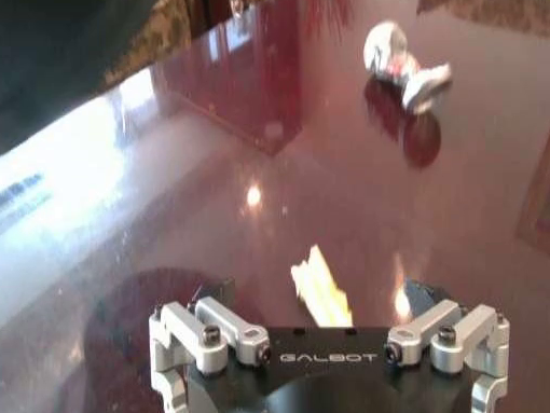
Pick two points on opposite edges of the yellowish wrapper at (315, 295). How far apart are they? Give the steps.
True size ≈ 2.6 cm
Opposite edges: (304, 302), (336, 284)
Apparent size = √((336 - 304)² + (302 - 284)²) = 37 px
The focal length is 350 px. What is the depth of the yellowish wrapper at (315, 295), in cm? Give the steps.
Distance = focal length · true size / apparent size = 350 · 2.6 / 37 = 24.6 cm
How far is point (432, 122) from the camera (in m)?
0.394
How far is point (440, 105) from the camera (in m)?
0.415
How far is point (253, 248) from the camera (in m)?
0.299
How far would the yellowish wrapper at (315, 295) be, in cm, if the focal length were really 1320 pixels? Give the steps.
Distance = focal length · true size / apparent size = 1320 · 2.6 / 37 = 92.8 cm
